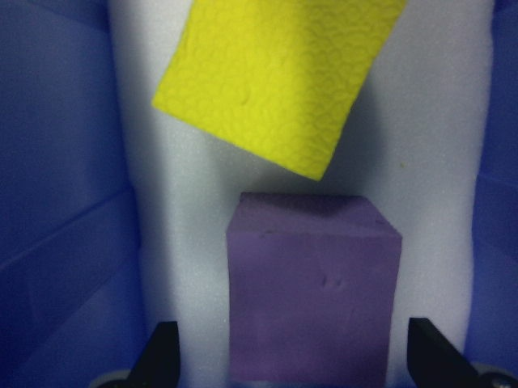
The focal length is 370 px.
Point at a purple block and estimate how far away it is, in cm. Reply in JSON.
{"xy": [312, 290], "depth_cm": 12.8}
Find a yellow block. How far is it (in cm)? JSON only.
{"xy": [275, 82], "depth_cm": 11.6}
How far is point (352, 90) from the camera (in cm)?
11.4
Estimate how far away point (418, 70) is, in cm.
16.6
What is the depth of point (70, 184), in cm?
13.7
